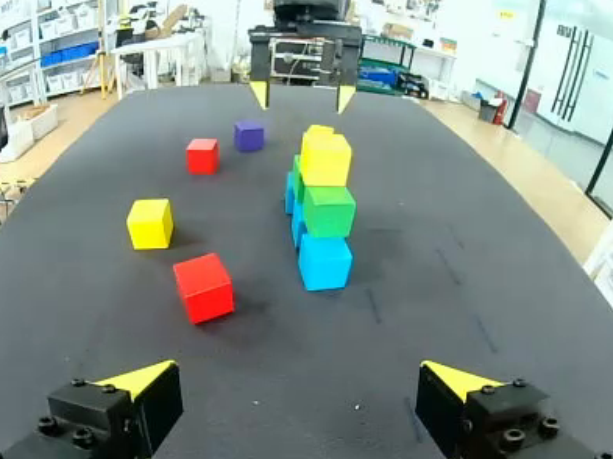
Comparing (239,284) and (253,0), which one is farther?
(253,0)

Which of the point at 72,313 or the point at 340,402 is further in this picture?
the point at 72,313

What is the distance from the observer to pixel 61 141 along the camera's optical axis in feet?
7.140

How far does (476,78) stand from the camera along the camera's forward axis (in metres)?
4.157

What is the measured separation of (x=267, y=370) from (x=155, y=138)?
0.380 meters

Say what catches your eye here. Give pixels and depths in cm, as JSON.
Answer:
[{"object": "red cube", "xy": [203, 286], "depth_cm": 19.0}, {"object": "pyramid", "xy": [325, 211], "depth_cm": 22.2}]

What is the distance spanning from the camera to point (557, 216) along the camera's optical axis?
6.612ft

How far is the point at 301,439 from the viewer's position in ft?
0.488

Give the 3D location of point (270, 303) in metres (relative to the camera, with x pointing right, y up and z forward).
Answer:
(-0.025, -0.051, 0.222)

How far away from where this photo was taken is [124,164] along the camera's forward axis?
361 millimetres

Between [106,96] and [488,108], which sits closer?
[106,96]

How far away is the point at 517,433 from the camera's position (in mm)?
49

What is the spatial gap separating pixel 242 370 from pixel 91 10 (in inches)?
180.66

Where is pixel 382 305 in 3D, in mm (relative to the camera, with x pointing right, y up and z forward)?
(56, -55, 231)

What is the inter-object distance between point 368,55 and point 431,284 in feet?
14.517

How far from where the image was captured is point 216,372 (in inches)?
6.92

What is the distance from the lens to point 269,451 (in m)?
0.141

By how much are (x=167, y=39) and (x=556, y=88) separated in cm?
424.1
